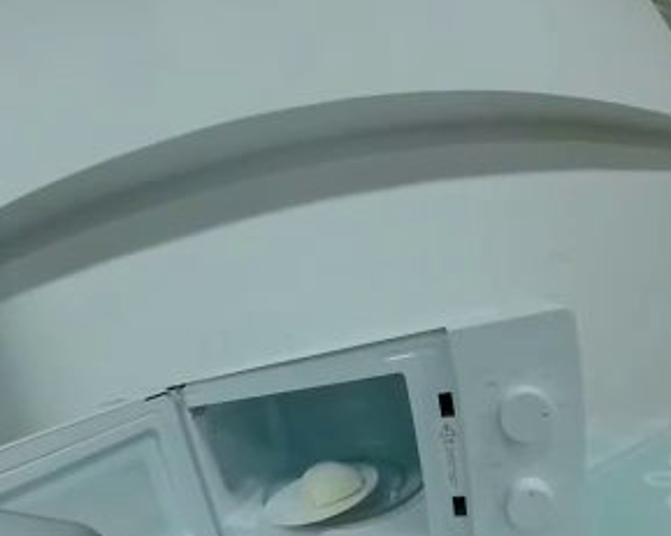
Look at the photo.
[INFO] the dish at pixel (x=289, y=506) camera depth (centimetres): 37.3
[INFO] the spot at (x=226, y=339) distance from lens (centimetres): 77.1
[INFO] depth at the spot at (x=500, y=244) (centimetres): 98.2
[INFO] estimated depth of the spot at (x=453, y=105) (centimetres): 92.3
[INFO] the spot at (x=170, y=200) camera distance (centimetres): 81.4
